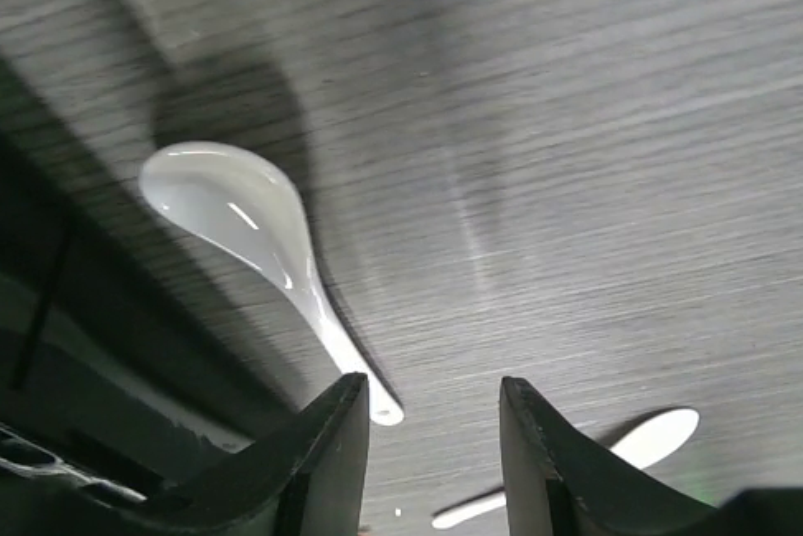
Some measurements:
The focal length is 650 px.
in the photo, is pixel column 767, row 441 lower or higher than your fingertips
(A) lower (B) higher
A
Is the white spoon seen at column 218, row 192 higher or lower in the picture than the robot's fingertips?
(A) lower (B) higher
B
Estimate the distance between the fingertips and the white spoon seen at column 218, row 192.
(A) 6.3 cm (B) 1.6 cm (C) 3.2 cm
A
